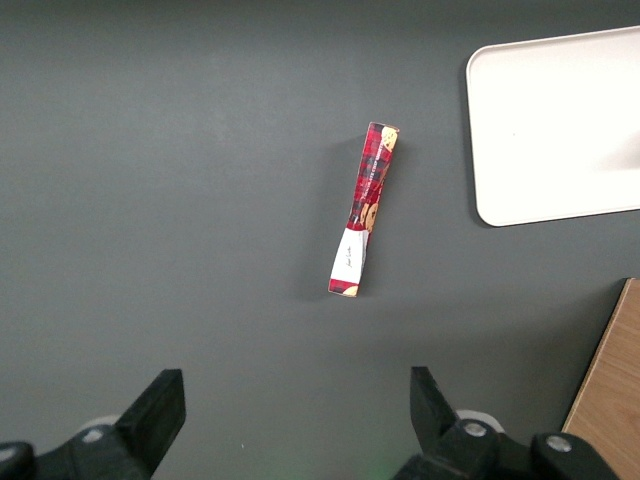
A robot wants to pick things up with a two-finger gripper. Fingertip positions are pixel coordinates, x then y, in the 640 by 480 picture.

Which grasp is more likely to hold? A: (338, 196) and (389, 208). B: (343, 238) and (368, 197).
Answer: A

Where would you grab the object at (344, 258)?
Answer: [[338, 207], [381, 214]]

